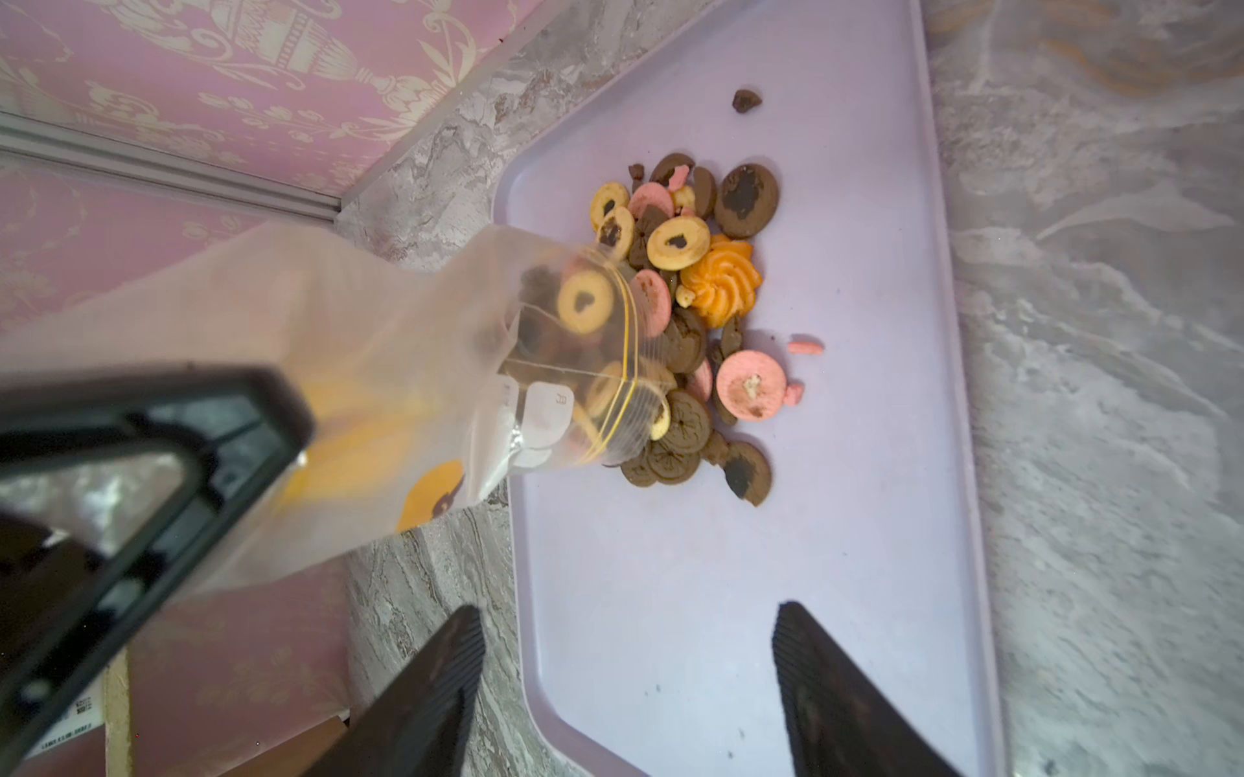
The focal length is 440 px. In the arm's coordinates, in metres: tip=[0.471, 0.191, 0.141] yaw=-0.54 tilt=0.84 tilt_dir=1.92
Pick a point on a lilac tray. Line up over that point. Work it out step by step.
Lilac tray: at (807, 573)
Going straight down, the gripper lands at: (814, 515)
Gap right in the image: about -0.003 m
Gap up in the image: about -0.025 m
Image right, in the arm's axes = (cos(yaw), sin(yaw)) = (cos(-0.54), sin(-0.54)) = (0.858, -0.514)
Image up, in the arm's axes = (-sin(yaw), cos(yaw)) = (0.514, 0.858)
Move = gap right * image right + gap up * image up = -0.003 * (0.858, -0.514) + (-0.025) * (0.514, 0.858) = (-0.015, -0.020) m
New position = tip + move = (0.471, 0.191) + (-0.015, -0.020) = (0.456, 0.171) m
Distance to move = sqrt((-0.015)^2 + (-0.020)^2) = 0.025 m
Lined up already (within 0.02 m)? 0.025 >= 0.02, so no
